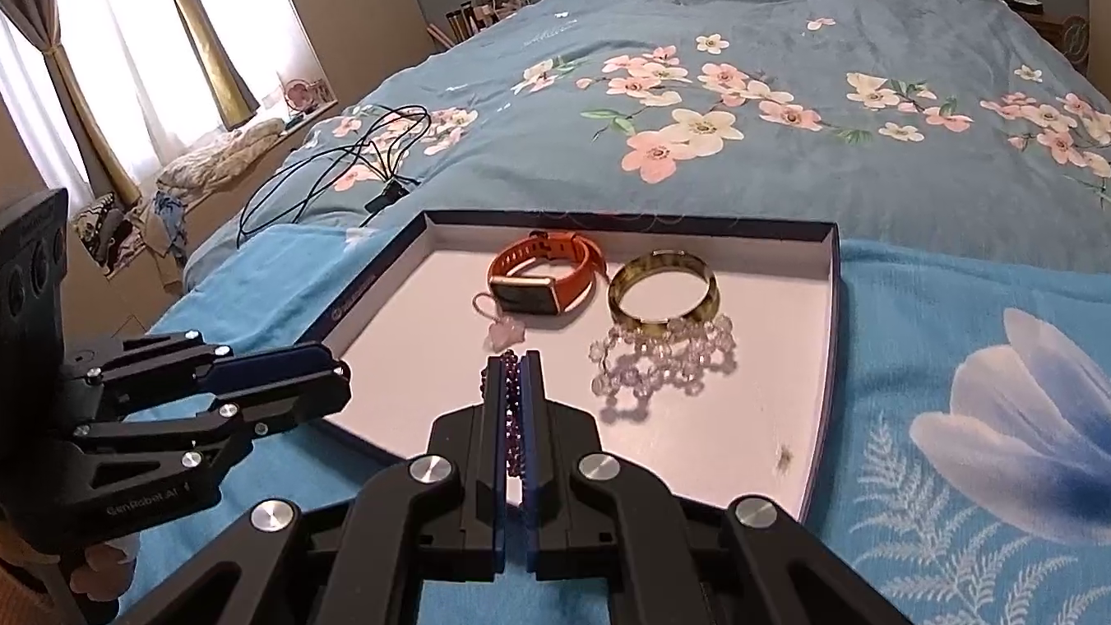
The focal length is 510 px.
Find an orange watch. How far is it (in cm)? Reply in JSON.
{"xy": [534, 295], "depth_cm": 29.0}
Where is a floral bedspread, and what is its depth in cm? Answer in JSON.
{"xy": [790, 69], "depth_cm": 68.0}
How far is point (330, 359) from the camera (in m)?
0.198
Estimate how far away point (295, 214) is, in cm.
86.6
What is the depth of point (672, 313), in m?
0.263
